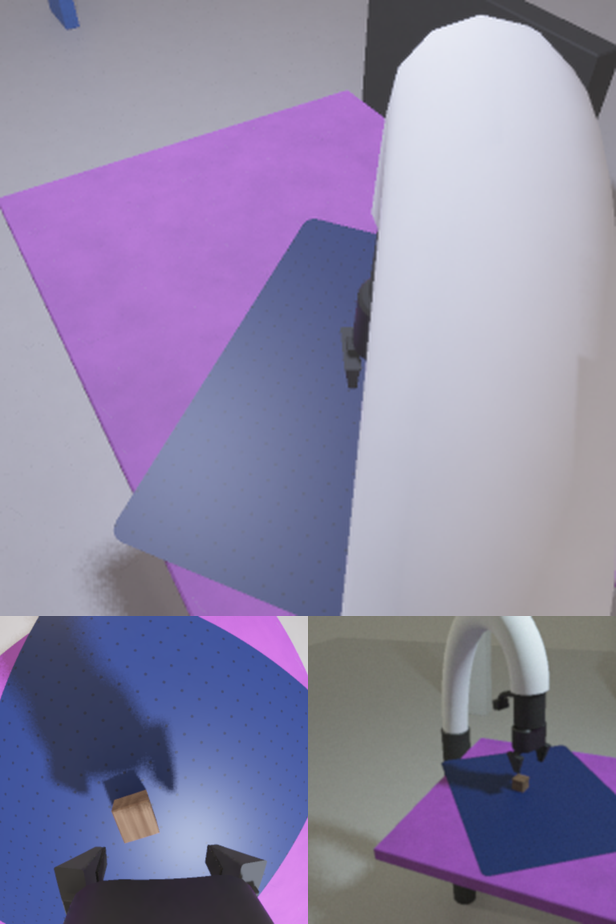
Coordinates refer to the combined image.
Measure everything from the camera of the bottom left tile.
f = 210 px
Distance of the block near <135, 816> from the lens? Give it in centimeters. 15.6 cm
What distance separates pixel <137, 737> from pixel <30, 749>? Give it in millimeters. 98 mm
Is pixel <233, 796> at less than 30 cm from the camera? Yes
